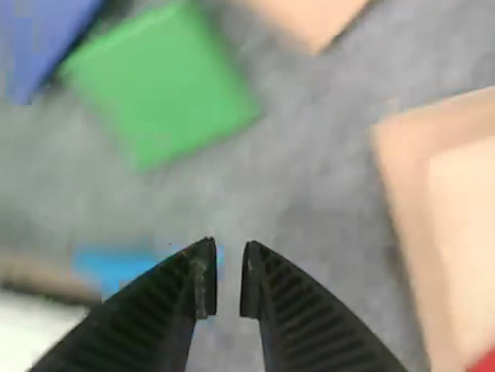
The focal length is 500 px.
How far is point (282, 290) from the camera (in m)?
0.107
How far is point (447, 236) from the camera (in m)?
0.149
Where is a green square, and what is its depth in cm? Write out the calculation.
Pixel: (160, 77)
Edges: (123, 23), (197, 148)
Size in pixels = √((197 - 123)² + (148 - 23)²) = 145 px
True size ≈ 3.6 cm
Depth = focal length · true size / size in pixels = 500 · 3.6 / 145 = 12.4 cm
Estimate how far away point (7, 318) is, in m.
0.173
